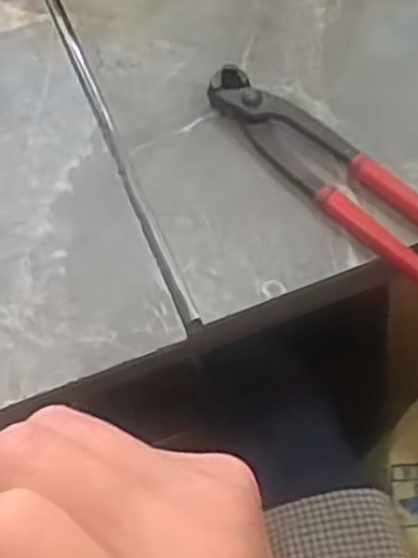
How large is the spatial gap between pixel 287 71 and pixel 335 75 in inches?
1.11

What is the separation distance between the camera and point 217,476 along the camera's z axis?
0.18 metres

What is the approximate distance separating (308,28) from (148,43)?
0.10 metres

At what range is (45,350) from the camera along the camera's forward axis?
397mm

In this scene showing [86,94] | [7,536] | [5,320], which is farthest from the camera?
[86,94]

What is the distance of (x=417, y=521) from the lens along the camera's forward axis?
60.7cm

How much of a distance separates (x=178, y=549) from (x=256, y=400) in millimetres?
655

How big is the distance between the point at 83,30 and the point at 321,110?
15.2cm

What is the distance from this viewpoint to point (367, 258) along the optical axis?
427 millimetres

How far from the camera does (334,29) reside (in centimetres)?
48.0

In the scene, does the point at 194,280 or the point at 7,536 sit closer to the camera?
the point at 7,536

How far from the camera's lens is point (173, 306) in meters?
0.41

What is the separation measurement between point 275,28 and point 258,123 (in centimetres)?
7.6

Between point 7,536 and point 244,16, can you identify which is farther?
point 244,16

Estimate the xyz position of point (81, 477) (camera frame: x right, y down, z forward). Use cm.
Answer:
(-2.7, 4.2, 15.9)

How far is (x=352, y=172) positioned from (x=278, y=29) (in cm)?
11.1

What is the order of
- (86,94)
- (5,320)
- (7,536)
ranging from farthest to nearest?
(86,94), (5,320), (7,536)

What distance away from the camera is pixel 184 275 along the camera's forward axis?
0.42 metres

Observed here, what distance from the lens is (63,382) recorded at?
1.283 feet

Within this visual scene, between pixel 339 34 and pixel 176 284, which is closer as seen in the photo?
pixel 176 284

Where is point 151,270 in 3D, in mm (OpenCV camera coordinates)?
(-31, -4, 416)

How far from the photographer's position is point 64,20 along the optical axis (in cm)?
47.5

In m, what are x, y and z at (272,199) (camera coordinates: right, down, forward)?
(0.036, -0.044, 0.439)
